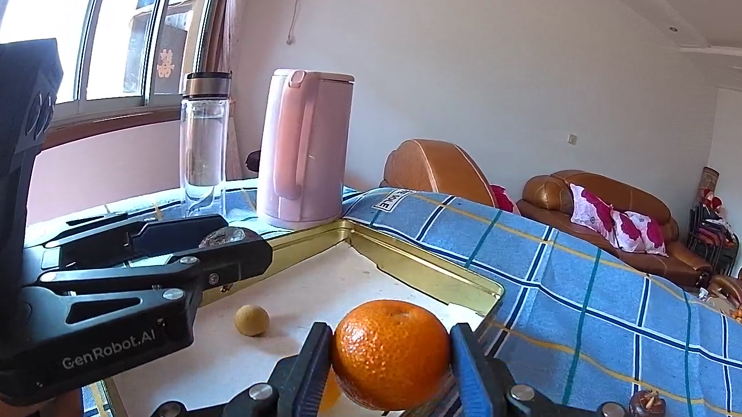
How far should the blue checked cloth at 587,330 move left/right, up/down and forward/back, in the camera's frame, to reach where the small yellow fruit at 251,320 is? In cm, please. left 31.8 cm, then up 3.5 cm, then back 7.2 cm
Which is it for the small orange at 391,348 to reach the small yellow fruit at 251,320: farther from the camera, or closer to it? farther
If the robot picked up the blue checked cloth at 587,330, which horizontal direction would it need to carry it to reach the small orange at 391,348? left
